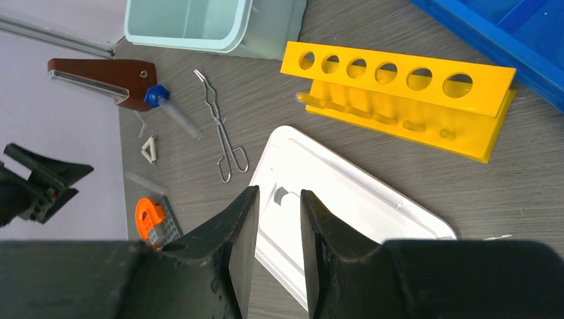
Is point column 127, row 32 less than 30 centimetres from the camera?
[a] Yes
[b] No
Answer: b
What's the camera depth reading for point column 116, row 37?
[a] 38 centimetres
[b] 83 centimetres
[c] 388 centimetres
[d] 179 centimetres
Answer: b
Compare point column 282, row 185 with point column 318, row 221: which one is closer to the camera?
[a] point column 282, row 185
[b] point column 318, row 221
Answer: b
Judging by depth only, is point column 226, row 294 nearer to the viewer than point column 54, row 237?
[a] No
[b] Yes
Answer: b
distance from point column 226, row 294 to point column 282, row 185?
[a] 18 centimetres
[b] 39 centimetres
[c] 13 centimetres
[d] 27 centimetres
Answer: b
